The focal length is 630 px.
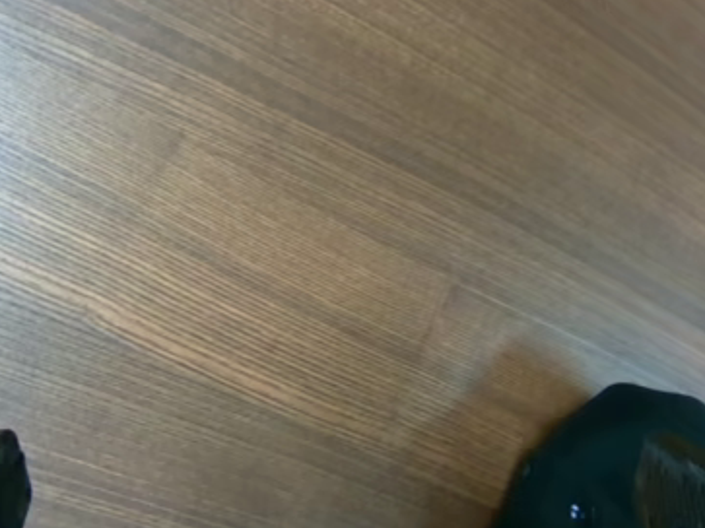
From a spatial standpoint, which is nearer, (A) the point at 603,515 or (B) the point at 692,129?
(A) the point at 603,515

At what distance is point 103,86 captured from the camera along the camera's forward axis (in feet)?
0.96

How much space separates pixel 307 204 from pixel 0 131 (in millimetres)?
147

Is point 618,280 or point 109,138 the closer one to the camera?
point 109,138

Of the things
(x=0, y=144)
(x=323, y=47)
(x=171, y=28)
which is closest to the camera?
(x=0, y=144)

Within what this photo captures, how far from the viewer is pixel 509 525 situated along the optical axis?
1.155ft

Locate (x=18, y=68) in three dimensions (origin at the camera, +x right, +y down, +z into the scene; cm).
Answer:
(-15.3, -8.9, 28.0)

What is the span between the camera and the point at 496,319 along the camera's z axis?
36.2 centimetres

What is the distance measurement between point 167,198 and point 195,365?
0.08 metres

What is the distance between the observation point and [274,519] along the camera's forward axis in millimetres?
314

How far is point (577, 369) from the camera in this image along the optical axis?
0.38 m

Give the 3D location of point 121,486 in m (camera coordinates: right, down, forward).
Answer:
(-0.106, 0.102, 0.289)

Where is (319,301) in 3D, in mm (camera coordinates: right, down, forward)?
(-17, 19, 326)

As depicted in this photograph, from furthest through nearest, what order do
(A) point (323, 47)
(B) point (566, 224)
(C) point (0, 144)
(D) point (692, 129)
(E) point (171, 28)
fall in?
1. (D) point (692, 129)
2. (B) point (566, 224)
3. (A) point (323, 47)
4. (E) point (171, 28)
5. (C) point (0, 144)

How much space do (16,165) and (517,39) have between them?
0.28 m

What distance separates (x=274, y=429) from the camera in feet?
1.03

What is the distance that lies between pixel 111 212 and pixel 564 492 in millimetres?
277

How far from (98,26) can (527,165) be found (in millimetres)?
245

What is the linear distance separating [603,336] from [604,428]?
0.06m

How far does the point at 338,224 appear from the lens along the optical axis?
0.33m

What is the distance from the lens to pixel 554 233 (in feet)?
1.24

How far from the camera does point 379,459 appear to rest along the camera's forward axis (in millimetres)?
334

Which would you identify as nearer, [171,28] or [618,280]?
[171,28]
